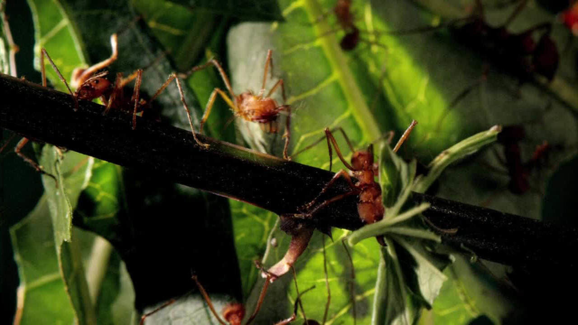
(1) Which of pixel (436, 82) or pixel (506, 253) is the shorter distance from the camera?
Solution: pixel (506, 253)
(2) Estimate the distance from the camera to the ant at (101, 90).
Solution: 2.5 in
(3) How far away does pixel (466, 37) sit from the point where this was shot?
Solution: 3.7 in
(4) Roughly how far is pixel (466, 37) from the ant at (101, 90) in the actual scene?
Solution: 1.8 in
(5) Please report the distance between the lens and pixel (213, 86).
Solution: 3.0 in
